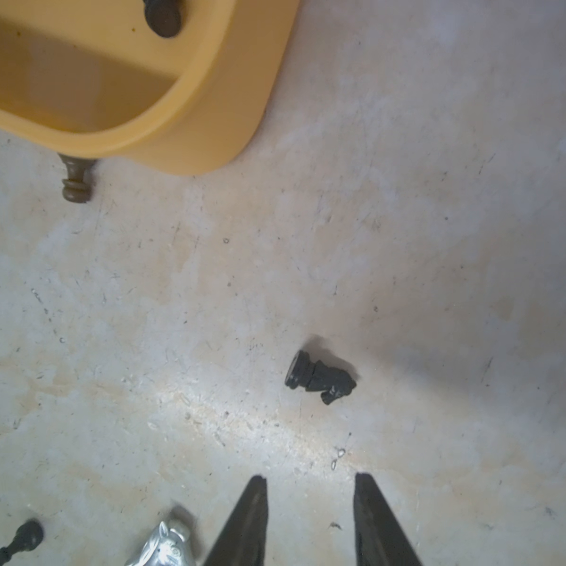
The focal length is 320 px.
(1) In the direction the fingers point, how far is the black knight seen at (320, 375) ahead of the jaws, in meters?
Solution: About 0.053 m, forward only.
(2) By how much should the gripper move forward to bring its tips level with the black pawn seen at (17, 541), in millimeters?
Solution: Approx. 42 mm.
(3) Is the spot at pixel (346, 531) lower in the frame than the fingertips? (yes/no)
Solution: Yes.
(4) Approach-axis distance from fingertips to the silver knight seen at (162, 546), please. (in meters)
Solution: 0.031 m from the fingertips.
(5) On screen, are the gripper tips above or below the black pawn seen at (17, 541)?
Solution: The gripper tips appear above the black pawn seen at (17, 541) in the image.
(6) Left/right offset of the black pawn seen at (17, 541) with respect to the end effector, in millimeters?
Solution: Probably 174 mm left.
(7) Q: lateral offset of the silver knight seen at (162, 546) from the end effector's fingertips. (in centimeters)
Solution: Roughly 8.0 cm left.
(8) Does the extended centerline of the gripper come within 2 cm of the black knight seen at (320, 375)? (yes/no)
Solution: Yes.
